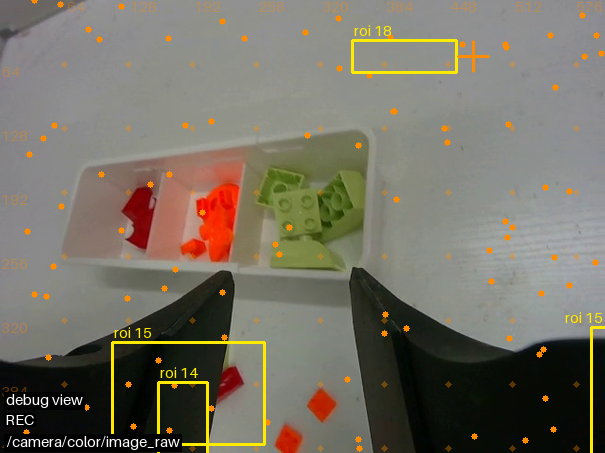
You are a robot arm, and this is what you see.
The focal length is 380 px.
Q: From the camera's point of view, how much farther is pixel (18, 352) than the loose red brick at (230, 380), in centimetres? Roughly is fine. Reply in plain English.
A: It's 13 centimeters farther away.
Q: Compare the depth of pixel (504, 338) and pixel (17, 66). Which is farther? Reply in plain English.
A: I think pixel (17, 66).
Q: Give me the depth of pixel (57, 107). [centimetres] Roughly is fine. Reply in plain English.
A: Estimated at 52 centimeters.
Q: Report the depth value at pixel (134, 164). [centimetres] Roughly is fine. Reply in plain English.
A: Its depth is about 33 centimeters.
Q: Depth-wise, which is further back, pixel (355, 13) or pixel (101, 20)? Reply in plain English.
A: Pixel (101, 20) is deeper.
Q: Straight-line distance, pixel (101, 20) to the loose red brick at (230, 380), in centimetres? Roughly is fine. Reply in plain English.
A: About 54 centimeters.
